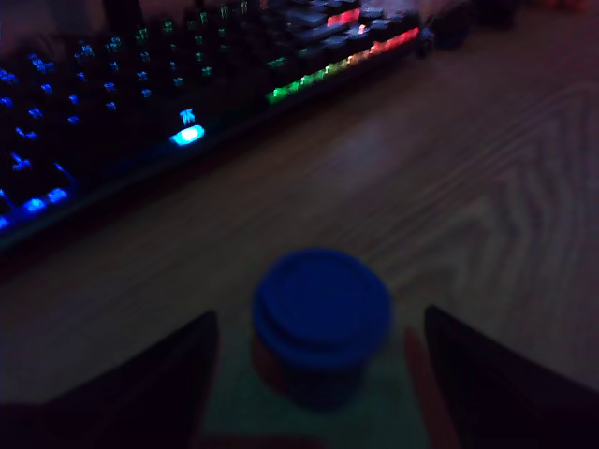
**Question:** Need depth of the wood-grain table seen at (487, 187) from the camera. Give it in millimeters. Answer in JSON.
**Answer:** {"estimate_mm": 208}

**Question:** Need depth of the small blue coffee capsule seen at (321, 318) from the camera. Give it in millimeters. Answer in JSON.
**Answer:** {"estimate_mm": 104}

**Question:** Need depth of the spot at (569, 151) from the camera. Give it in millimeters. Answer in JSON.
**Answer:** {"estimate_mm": 230}

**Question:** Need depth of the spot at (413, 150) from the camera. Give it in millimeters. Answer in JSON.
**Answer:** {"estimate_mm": 237}

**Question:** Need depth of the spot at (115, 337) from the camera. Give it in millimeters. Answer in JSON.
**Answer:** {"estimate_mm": 149}

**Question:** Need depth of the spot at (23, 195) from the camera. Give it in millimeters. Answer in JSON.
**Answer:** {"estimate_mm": 166}

